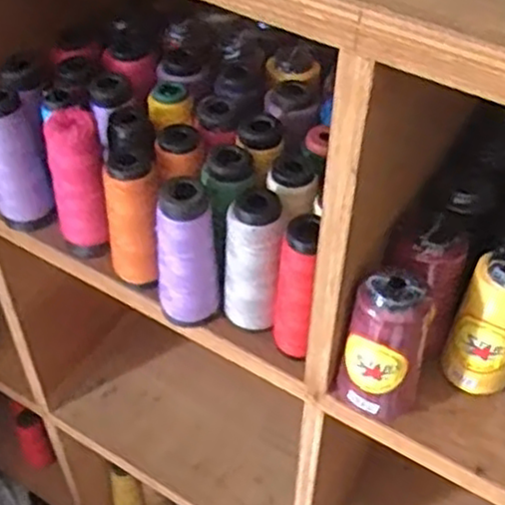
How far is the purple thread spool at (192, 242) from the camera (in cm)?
51.3
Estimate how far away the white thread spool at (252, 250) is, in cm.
50.7
